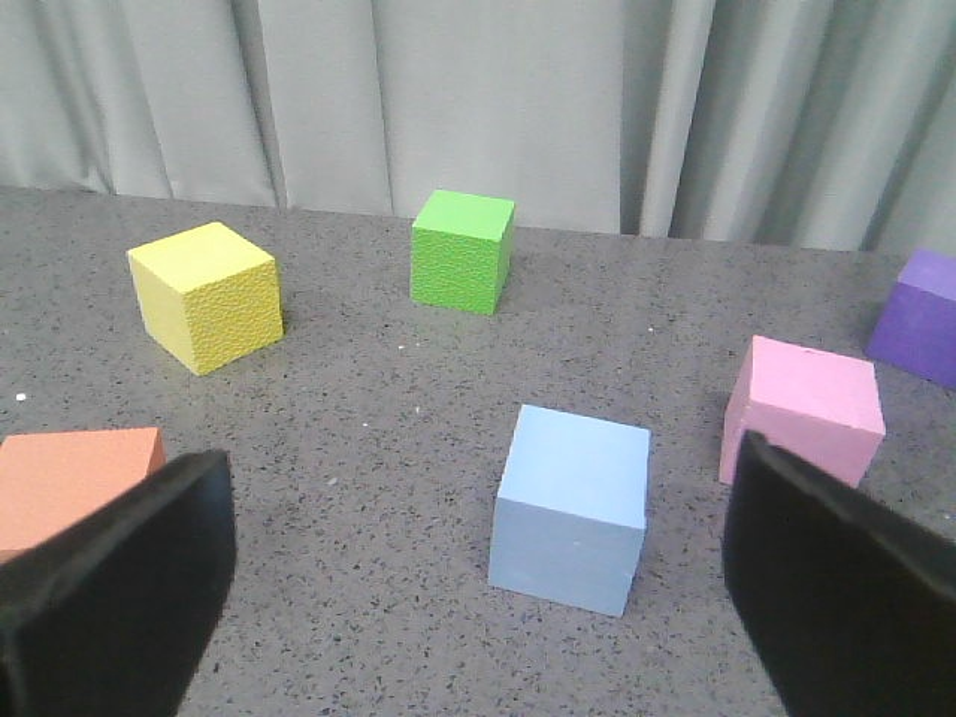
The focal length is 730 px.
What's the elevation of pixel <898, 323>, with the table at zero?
1.3 in

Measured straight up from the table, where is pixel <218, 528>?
8.4 in

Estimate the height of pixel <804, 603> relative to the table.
8.6 in

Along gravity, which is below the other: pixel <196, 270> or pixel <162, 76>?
Pixel <196, 270>

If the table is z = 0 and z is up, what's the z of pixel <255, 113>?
3.1 in

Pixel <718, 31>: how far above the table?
6.3 in

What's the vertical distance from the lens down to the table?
11.4 in

